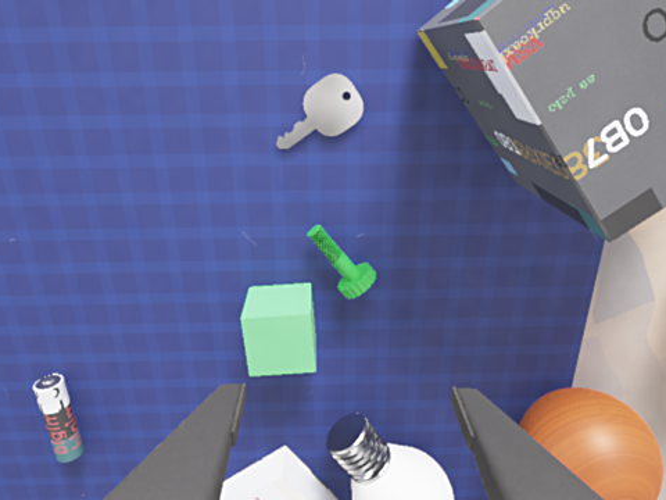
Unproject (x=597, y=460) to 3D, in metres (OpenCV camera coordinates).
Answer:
(0.121, 0.096, 0.223)

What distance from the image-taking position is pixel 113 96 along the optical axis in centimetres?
21.0

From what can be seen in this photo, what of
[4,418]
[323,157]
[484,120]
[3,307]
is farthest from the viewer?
[4,418]

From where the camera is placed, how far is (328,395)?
0.275 metres

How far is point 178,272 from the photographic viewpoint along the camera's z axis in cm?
24.3

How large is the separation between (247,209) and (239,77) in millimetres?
60

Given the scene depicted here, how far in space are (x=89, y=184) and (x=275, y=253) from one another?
93 mm

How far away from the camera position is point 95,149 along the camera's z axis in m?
0.218

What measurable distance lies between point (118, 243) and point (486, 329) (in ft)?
0.643

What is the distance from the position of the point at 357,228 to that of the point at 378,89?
65mm

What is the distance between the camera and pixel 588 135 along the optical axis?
0.142m

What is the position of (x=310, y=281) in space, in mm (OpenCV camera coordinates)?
(-12, 16, 247)

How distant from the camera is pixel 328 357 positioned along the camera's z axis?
10.44 inches

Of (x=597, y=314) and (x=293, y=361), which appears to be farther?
(x=597, y=314)

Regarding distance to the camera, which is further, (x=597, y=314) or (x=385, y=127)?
(x=597, y=314)

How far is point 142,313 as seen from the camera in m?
0.251

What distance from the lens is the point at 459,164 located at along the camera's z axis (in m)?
0.227
